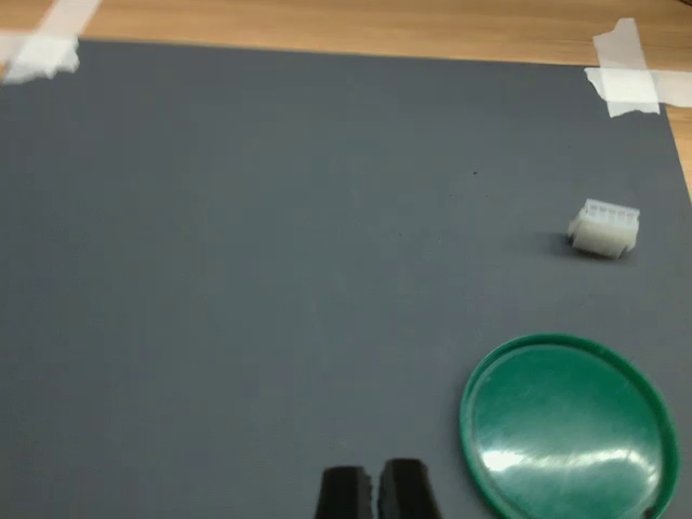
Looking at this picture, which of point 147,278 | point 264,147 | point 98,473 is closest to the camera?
point 98,473

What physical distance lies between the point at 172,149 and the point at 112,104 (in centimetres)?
5.7

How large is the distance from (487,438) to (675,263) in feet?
0.45

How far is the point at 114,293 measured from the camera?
0.32m

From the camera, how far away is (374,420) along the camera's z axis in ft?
0.91

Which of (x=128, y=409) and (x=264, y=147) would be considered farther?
(x=264, y=147)

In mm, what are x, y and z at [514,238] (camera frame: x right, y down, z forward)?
(85, -11, 336)

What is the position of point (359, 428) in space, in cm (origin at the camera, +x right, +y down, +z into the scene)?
(0.5, 7.0, 27.5)

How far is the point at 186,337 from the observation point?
30.1 centimetres

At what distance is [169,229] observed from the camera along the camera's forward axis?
1.112 ft

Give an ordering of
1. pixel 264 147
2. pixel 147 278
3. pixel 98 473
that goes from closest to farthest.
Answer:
1. pixel 98 473
2. pixel 147 278
3. pixel 264 147

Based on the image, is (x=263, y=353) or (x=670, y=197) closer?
(x=263, y=353)

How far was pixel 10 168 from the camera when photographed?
0.36m

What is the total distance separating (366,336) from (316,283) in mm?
38

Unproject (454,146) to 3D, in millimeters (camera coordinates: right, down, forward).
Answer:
(61, -65, 377)

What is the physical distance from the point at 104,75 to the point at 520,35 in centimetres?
27.1

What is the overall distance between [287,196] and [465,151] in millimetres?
105

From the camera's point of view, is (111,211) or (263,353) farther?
(111,211)

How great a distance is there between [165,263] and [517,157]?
0.656 feet

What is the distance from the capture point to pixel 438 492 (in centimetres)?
26.0

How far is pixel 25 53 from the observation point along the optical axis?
1.405 feet

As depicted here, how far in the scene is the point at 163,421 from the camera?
0.908 feet

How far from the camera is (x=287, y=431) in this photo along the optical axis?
274 millimetres
